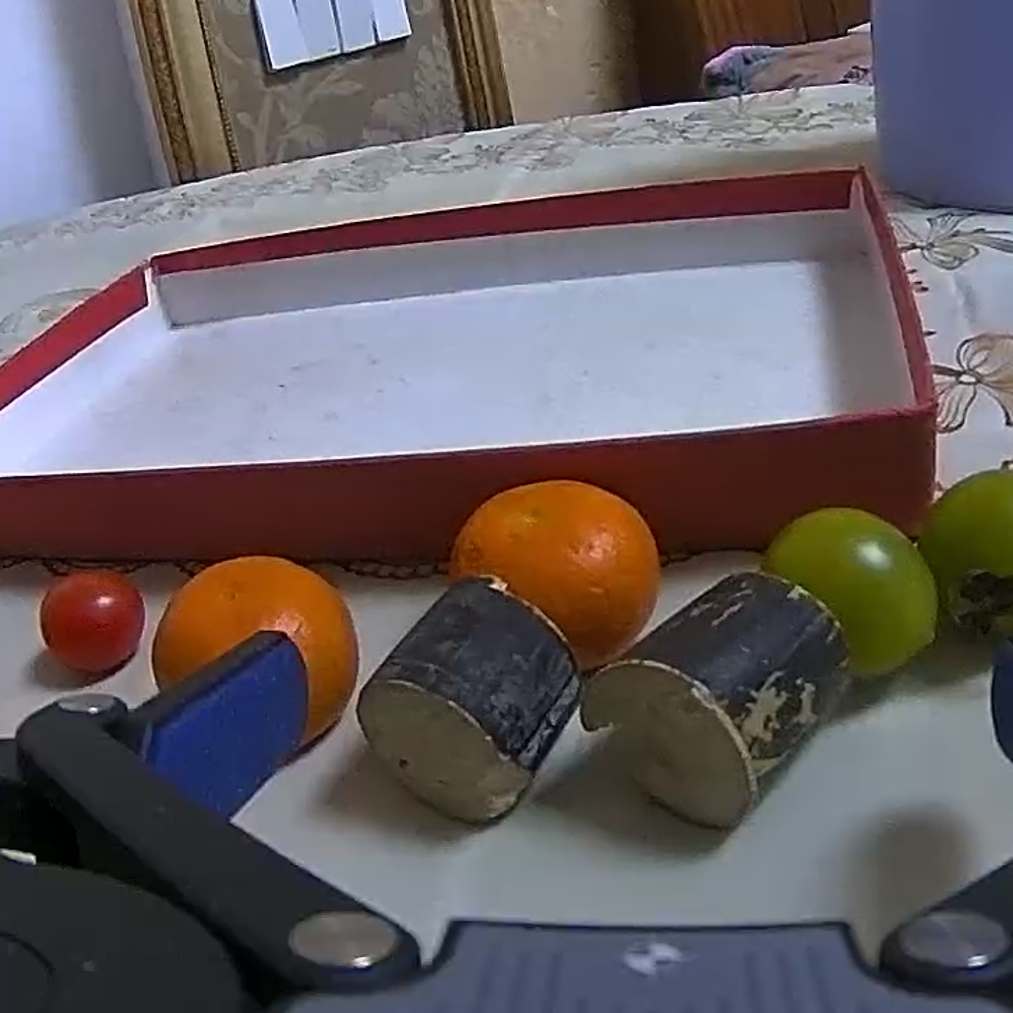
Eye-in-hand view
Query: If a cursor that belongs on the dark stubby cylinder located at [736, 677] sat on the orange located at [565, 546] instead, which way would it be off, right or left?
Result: left
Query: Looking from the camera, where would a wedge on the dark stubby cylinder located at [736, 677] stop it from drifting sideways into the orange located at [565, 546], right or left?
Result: left
